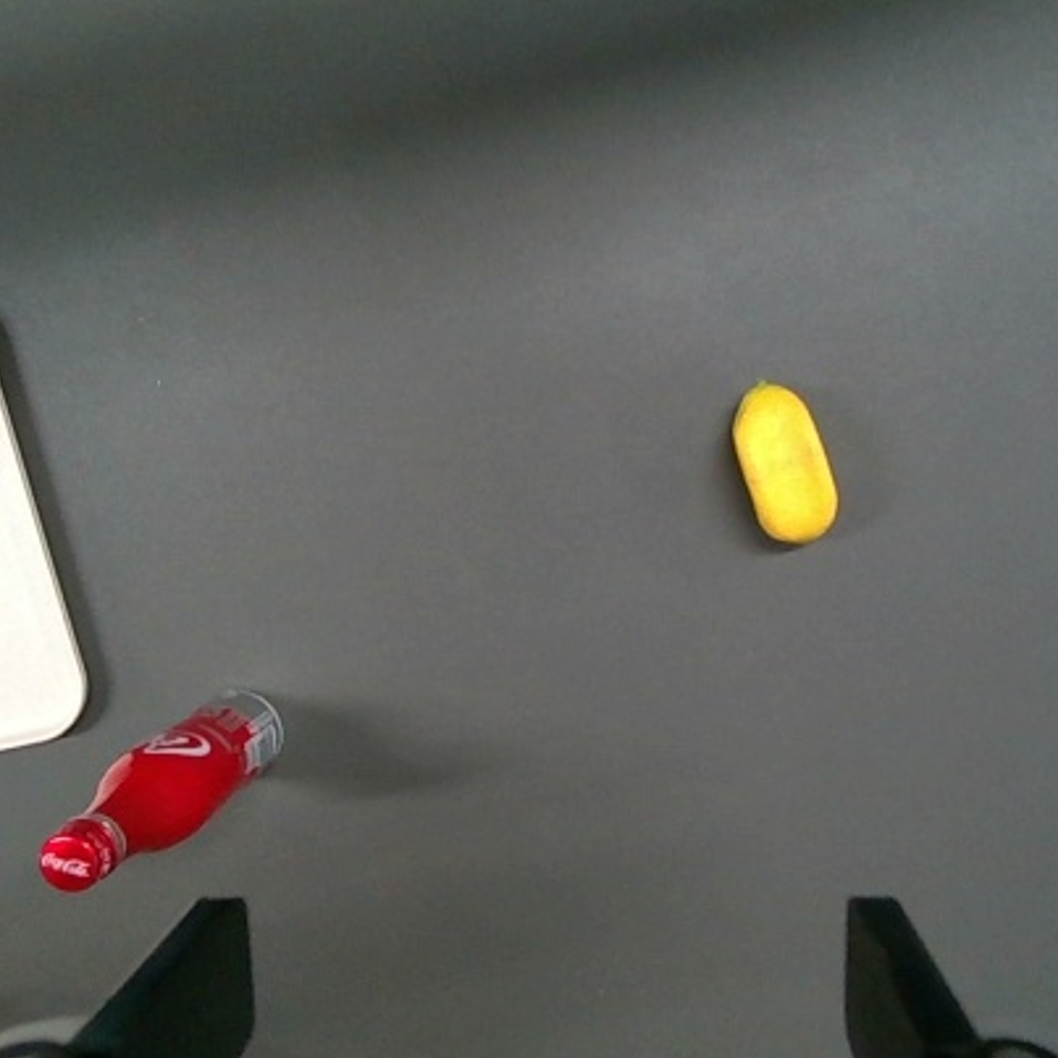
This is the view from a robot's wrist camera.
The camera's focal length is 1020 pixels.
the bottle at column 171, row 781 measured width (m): 0.050
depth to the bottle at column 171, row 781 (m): 0.493
